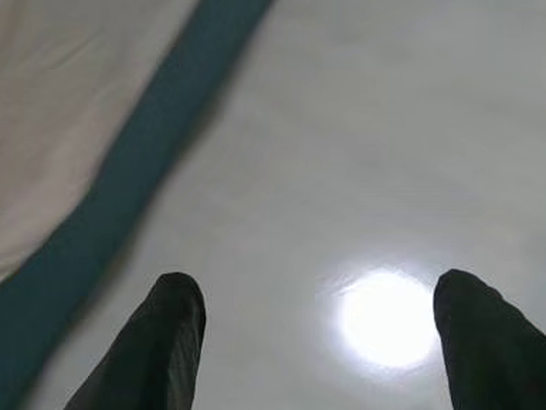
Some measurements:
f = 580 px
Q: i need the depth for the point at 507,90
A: The camera is 820 mm from the point at 507,90.
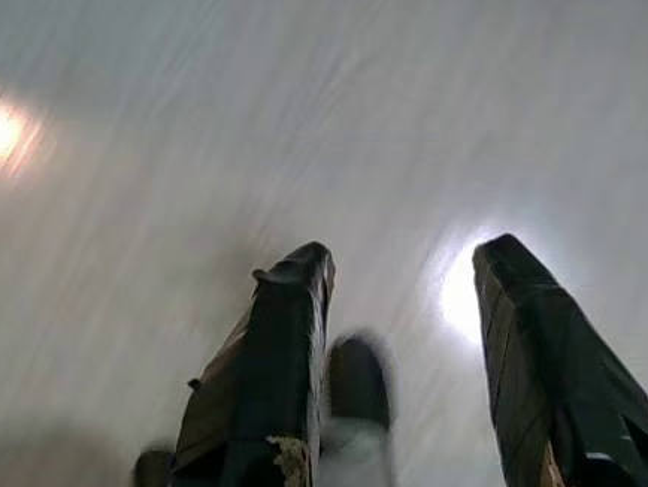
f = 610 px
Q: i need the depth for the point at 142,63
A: The camera is 723 mm from the point at 142,63.
